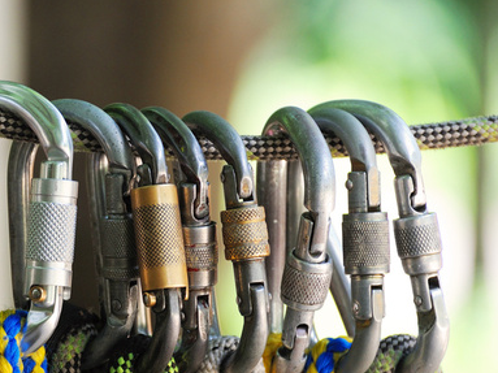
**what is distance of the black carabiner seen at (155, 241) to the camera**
From the lens, the black carabiner seen at (155, 241) is about 50.0 centimeters away.

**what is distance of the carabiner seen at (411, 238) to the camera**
From the lens, the carabiner seen at (411, 238) is about 52.0 centimeters away.

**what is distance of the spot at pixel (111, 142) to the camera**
From the lens, the spot at pixel (111, 142) is about 51.3 centimeters away.

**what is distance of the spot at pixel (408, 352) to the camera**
From the lens, the spot at pixel (408, 352) is about 54.0 centimeters away.

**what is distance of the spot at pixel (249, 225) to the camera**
From the lens, the spot at pixel (249, 225) is about 51.5 centimeters away.

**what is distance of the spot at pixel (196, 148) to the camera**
From the lens, the spot at pixel (196, 148) is about 51.6 centimeters away.

